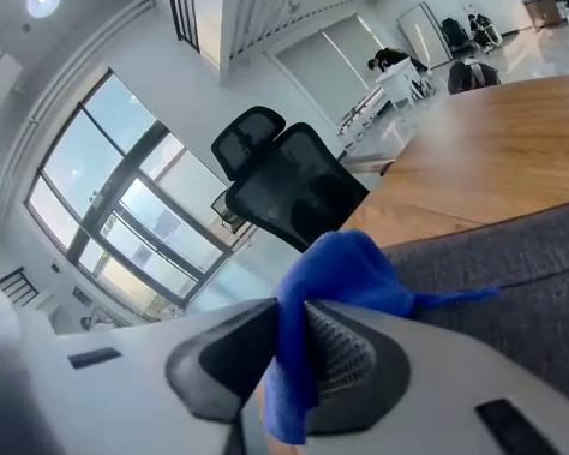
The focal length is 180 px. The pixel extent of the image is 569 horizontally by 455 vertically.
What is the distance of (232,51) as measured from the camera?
2224mm

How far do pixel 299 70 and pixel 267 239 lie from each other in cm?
349.9

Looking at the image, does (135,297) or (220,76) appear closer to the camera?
(220,76)

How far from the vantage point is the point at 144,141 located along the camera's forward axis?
2.661m

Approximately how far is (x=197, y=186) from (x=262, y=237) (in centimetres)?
157.4

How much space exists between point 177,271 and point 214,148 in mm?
3662

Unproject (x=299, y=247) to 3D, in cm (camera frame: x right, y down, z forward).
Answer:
(6.3, 8.7, 76.1)

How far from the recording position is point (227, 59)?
200.6cm

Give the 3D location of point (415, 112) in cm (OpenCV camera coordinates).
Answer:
(244.8, -208.5, 249.6)

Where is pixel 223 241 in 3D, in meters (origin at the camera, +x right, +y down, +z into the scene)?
(-1.241, 0.306, 3.625)

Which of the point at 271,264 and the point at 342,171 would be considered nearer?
the point at 342,171

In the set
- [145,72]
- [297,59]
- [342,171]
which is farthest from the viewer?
[297,59]

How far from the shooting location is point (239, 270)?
3.195 m

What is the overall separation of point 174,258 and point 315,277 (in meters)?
4.050

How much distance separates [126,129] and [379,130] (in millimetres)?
4945

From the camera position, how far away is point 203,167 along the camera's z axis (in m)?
3.138

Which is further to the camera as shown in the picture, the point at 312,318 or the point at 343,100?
the point at 343,100

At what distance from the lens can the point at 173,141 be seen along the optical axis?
9.348 ft

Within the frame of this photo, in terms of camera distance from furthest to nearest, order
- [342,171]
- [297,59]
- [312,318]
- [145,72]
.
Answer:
1. [297,59]
2. [145,72]
3. [342,171]
4. [312,318]

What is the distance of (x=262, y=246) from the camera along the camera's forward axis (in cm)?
317.9

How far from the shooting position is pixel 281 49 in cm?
265.7

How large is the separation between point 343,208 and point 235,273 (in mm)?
2842

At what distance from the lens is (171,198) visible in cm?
312.2
